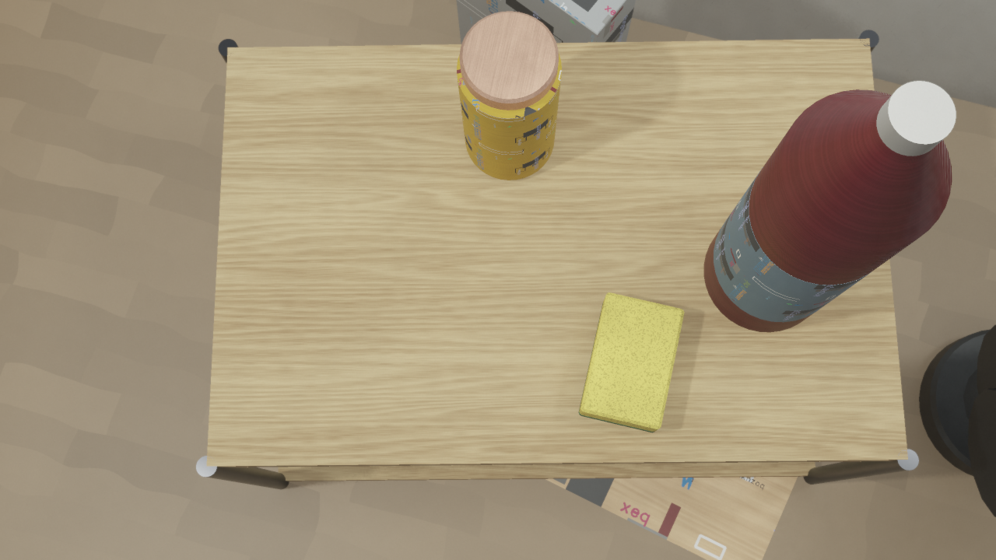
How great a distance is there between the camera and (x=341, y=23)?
1.108 metres

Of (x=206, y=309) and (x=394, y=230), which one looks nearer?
(x=394, y=230)

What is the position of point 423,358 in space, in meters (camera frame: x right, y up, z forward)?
(-0.053, -0.056, 0.775)

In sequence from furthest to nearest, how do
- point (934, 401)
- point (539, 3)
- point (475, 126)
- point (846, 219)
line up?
1. point (934, 401)
2. point (539, 3)
3. point (475, 126)
4. point (846, 219)

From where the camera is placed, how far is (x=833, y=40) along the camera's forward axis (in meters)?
0.826

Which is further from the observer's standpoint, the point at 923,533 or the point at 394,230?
the point at 923,533

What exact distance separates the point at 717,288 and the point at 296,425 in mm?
311

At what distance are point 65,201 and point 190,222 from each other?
0.416 ft

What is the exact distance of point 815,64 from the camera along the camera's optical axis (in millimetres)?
822

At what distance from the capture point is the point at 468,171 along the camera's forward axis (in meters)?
0.806

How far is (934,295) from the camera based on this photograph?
1.036m

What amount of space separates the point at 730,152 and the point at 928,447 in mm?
391

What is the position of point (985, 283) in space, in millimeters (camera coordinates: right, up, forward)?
(467, -3, 1038)

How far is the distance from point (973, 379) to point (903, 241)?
19.30 inches

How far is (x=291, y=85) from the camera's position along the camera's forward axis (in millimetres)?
824

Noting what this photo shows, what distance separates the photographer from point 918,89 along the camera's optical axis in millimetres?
485

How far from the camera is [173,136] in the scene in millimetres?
1083

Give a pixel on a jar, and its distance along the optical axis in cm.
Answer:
(509, 94), 66.0 cm
